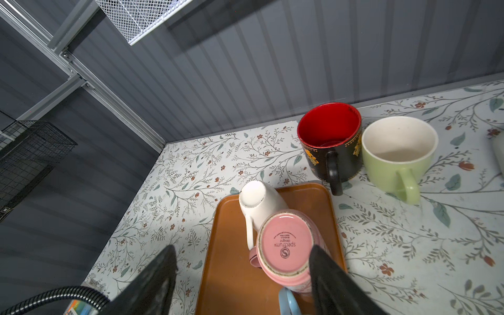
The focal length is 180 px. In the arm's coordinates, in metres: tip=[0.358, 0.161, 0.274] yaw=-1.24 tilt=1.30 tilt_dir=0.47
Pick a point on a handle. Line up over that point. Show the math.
Handle: at (331, 158)
Going straight down, the gripper lands at: (321, 312)
Gap right in the image ≈ 0.085 m
Gap up in the image ≈ 0.164 m
Image right, in the arm's axes = (cos(yaw), sin(yaw)) = (cos(-1.24), sin(-1.24)) = (0.325, -0.946)
Image up, in the arm's axes = (-sin(yaw), cos(yaw)) = (0.946, 0.325)
Move = gap right × image right + gap up × image up = 0.085 × (0.325, -0.946) + 0.164 × (0.946, 0.325) = (0.183, -0.027) m
Goal = tip + move = (0.358, 0.161) + (0.183, -0.027) = (0.541, 0.134) m
Distance to move = √(0.183² + (-0.027)²) = 0.185 m
Lined up already (within 0.02 m)? 0.185 ≥ 0.02, so no
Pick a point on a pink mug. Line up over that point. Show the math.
Pink mug: at (287, 234)
Going straight down, the gripper lands at: (321, 312)
Gap right in the image ≈ -0.004 m
Gap up in the image ≈ 0.064 m
Image right, in the arm's axes = (cos(yaw), sin(yaw)) = (cos(-1.24), sin(-1.24)) = (0.325, -0.946)
Image up, in the arm's axes = (-sin(yaw), cos(yaw)) = (0.946, 0.325)
Move = gap right × image right + gap up × image up = -0.004 × (0.325, -0.946) + 0.064 × (0.946, 0.325) = (0.059, 0.025) m
Goal = tip + move = (0.358, 0.161) + (0.059, 0.025) = (0.417, 0.186) m
Distance to move = √(0.059² + 0.025²) = 0.064 m
Lined up already (within 0.02 m)? 0.064 ≥ 0.02, so no
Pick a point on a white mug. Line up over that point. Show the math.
White mug: at (261, 201)
Going straight down, the gripper lands at: (321, 312)
Gap right in the image ≈ -0.040 m
Gap up in the image ≈ 0.125 m
Image right, in the arm's axes = (cos(yaw), sin(yaw)) = (cos(-1.24), sin(-1.24)) = (0.325, -0.946)
Image up, in the arm's axes = (-sin(yaw), cos(yaw)) = (0.946, 0.325)
Move = gap right × image right + gap up × image up = -0.040 × (0.325, -0.946) + 0.125 × (0.946, 0.325) = (0.105, 0.078) m
Goal = tip + move = (0.358, 0.161) + (0.105, 0.078) = (0.463, 0.239) m
Distance to move = √(0.105² + 0.078²) = 0.131 m
Lined up already (within 0.02 m)? 0.131 ≥ 0.02, so no
